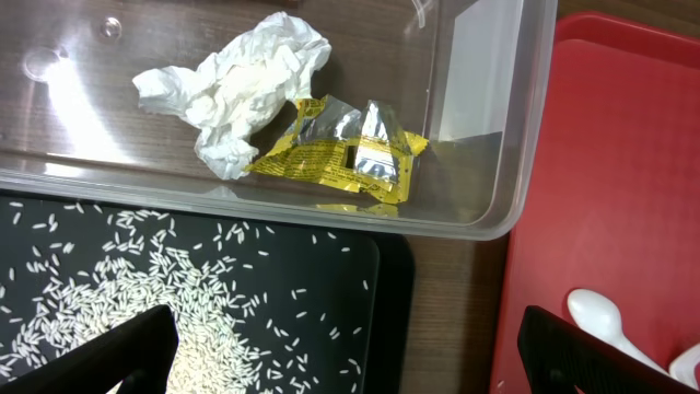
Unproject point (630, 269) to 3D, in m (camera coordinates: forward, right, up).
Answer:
(0.285, 0.227, -0.058)

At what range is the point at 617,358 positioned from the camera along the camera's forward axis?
65 mm

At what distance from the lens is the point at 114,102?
20.8cm

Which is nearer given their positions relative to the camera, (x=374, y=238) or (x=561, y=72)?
(x=374, y=238)

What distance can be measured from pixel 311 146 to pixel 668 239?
31.0cm

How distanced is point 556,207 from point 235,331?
0.246m

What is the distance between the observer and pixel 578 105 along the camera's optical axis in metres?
0.273

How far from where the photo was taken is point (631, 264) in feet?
0.937

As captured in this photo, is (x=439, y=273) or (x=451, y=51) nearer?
(x=451, y=51)

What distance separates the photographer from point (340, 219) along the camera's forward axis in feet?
0.455

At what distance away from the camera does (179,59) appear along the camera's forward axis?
0.215m

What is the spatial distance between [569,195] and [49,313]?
355mm

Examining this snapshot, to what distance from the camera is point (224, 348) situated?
0.724 feet

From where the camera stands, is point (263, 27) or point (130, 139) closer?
point (263, 27)

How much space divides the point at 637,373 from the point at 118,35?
0.270m

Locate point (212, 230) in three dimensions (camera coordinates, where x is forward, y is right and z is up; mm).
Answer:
(218, -85, -20)

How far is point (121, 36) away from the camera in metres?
0.209
